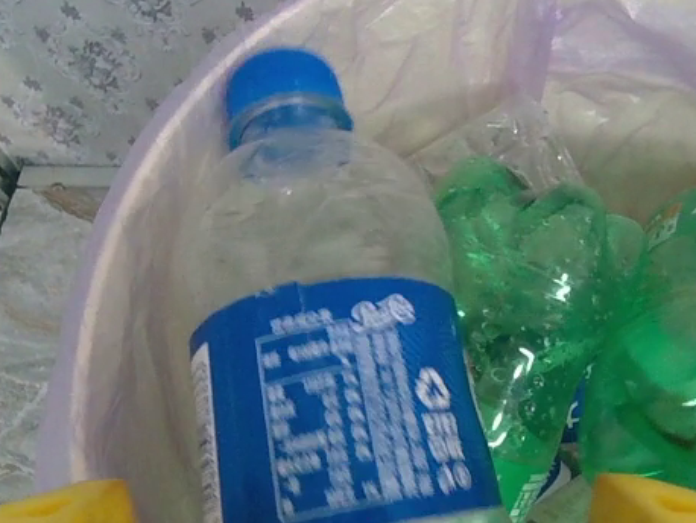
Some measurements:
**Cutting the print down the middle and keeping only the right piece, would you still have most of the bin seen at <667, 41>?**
yes

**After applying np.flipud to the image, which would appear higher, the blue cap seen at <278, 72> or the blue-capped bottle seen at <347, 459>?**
the blue-capped bottle

